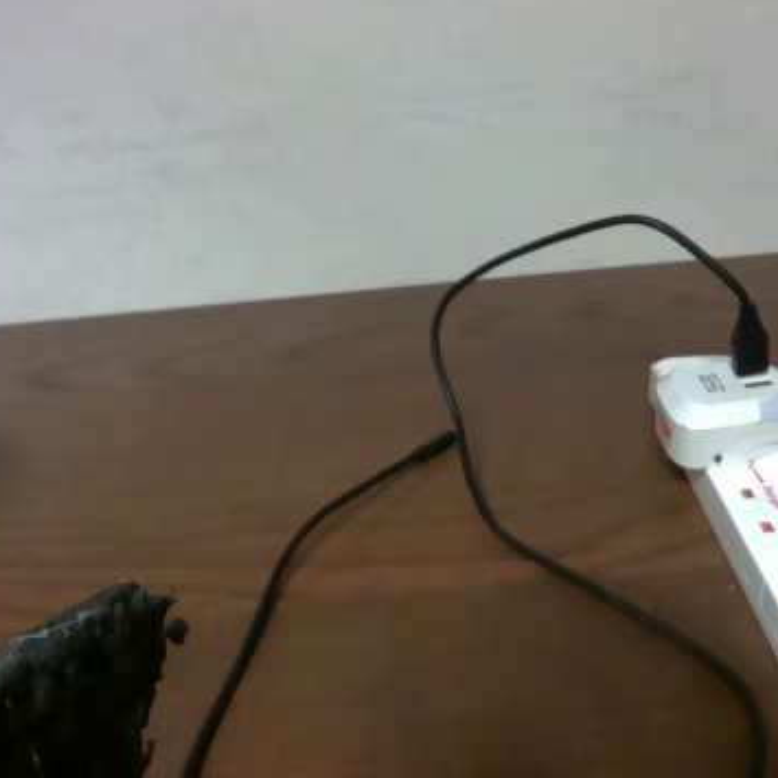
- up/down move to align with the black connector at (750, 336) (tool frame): Down 5.4 cm.
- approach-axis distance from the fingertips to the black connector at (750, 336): 25.6 cm.
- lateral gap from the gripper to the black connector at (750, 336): Right 12.5 cm.
